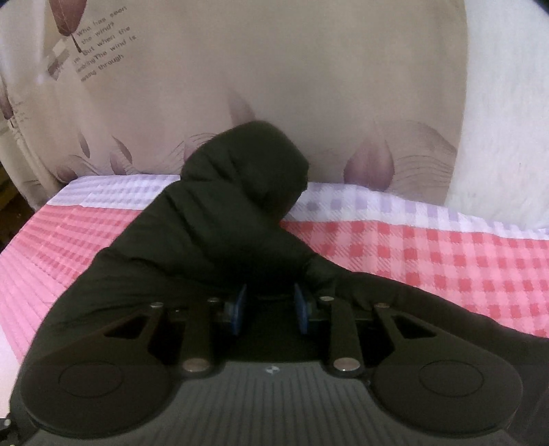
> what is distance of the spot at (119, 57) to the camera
25.7cm
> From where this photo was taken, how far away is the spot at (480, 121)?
18.4cm
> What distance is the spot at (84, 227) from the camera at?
36.5cm
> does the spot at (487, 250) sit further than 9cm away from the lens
yes
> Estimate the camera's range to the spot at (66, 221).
40.5cm
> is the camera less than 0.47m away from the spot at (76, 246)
yes
